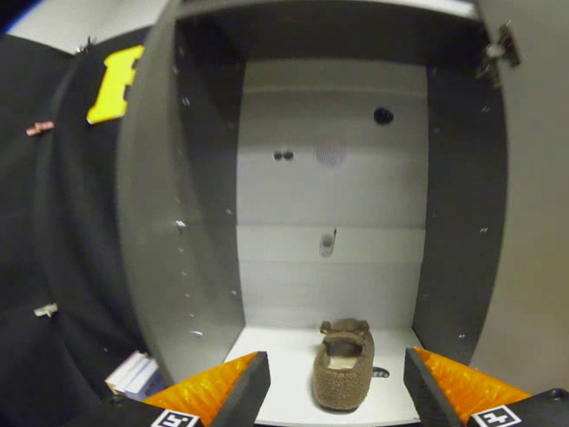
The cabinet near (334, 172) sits 18.6 in from the camera.
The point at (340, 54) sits 16.3 in from the camera.
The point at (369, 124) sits 17.9 in from the camera.
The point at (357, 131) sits 18.1 in from the camera.
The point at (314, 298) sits 19.6 in from the camera.
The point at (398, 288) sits 18.4 in from the camera.
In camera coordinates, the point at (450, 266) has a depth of 13.1 in.
